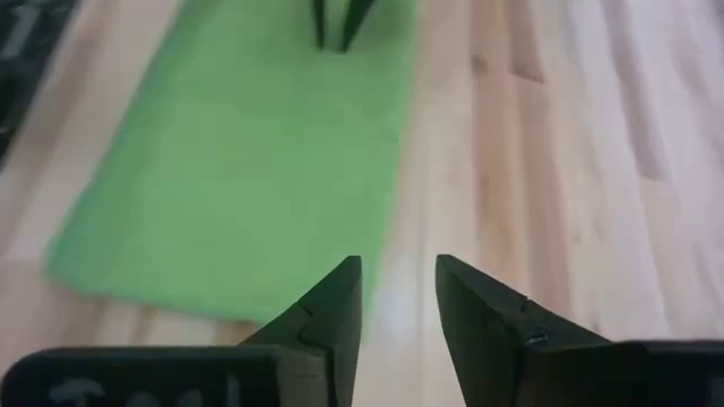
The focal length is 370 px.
Distance between end-effector fingertips and the green cloth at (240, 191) in centimetres?
Answer: 17.2cm
